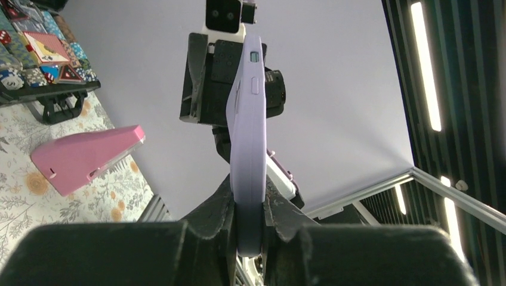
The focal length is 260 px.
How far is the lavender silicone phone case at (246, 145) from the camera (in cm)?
9.9
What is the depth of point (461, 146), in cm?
236.4
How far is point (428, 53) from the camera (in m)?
2.269
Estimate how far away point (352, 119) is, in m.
0.896
